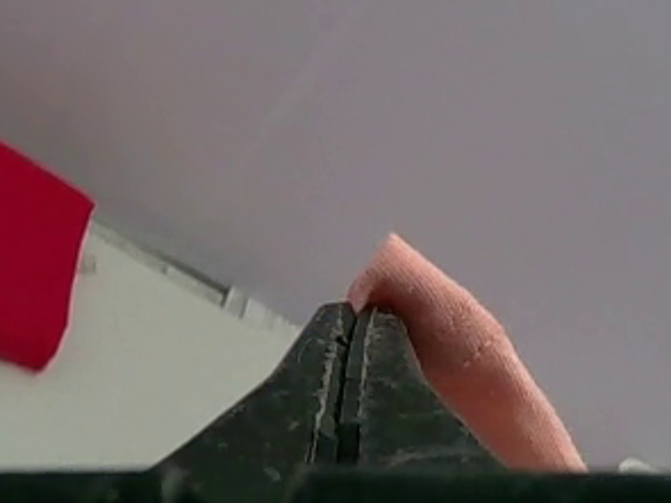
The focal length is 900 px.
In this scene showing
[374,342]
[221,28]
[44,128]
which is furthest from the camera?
[44,128]

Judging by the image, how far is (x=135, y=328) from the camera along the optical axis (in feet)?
2.826

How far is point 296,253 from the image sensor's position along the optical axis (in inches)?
38.89

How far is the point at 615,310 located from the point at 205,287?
46.0 centimetres

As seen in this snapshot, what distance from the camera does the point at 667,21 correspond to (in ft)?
2.663

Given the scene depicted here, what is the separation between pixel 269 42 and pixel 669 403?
64.8 centimetres

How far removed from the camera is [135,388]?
80.9 cm

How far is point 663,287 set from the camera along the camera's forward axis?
978 millimetres

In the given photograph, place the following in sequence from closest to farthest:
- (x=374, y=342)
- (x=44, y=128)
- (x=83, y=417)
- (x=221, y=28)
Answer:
(x=374, y=342), (x=83, y=417), (x=221, y=28), (x=44, y=128)

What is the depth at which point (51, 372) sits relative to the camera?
764 mm

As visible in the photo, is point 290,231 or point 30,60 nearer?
point 30,60

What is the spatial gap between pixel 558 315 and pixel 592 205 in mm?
148

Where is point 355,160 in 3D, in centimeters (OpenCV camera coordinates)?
(2.2, -9.4, 91.8)

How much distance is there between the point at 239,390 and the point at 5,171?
11.74 inches

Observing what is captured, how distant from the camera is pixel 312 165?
0.924 metres

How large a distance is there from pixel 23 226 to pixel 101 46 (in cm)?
19.4

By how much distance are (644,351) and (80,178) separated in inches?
26.09

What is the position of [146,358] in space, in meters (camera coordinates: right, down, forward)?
(-0.173, 0.098, 0.843)

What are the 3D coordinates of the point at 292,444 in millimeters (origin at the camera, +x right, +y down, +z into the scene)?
(-4, 19, 89)

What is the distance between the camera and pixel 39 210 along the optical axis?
814 mm

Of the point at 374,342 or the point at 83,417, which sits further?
the point at 83,417

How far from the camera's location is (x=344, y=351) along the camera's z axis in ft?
0.393

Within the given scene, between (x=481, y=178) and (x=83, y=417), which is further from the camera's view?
(x=481, y=178)
